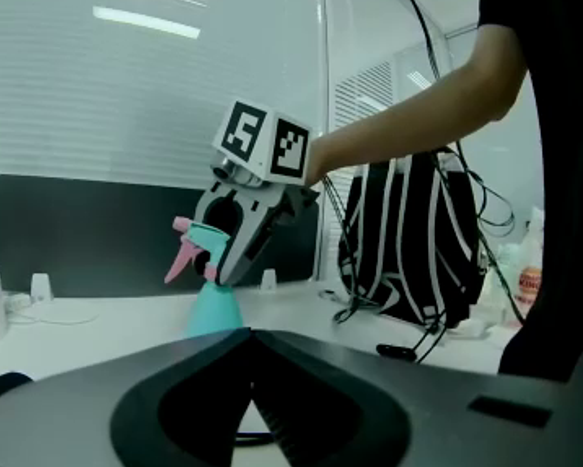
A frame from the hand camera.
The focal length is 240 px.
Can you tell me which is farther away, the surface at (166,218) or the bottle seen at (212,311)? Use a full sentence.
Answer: Comparing the surface at (166,218) with the bottle seen at (212,311), the object at greater depth is the surface at (166,218).
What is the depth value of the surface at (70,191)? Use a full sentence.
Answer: From where the picture was taken, the surface at (70,191) is about 36.1 cm away.
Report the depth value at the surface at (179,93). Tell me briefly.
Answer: The surface at (179,93) is at a depth of 50.0 cm.
